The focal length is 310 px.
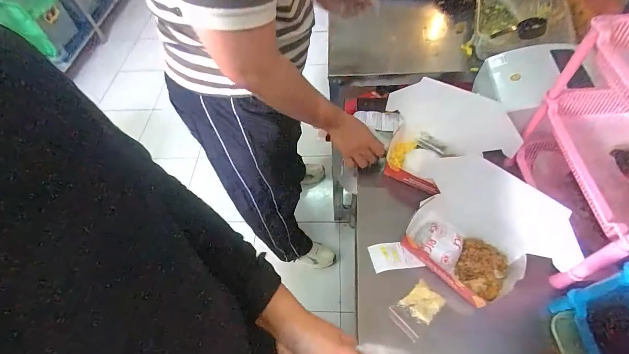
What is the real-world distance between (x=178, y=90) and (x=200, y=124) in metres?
0.105

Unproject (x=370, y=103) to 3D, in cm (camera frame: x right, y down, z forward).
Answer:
(14.8, -19.6, 83.3)

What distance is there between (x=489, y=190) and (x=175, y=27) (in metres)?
0.646

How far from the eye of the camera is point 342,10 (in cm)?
88.0

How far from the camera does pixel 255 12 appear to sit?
0.447m

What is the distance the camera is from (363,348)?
0.363 meters

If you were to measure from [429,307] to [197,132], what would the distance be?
66.1cm

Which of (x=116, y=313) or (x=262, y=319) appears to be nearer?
(x=262, y=319)

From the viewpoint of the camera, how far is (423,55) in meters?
1.261

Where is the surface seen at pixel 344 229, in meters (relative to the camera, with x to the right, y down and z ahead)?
(0.137, 0.242, 1.448)

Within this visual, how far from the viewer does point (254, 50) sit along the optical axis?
0.496 metres

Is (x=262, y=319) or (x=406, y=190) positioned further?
(x=406, y=190)

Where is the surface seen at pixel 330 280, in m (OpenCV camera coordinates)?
(0.068, 0.429, 1.295)

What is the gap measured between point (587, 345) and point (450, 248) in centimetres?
24.2

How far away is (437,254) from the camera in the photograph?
0.590 meters

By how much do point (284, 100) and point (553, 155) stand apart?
555mm

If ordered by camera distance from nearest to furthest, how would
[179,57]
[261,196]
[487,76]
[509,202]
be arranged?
[509,202] < [179,57] < [487,76] < [261,196]

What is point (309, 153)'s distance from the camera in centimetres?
169.3

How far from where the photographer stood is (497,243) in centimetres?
58.3

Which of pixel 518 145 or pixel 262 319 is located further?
pixel 518 145

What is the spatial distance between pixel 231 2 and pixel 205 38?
0.094 meters

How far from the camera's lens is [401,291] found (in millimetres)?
589

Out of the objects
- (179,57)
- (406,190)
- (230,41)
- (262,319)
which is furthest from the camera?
(406,190)
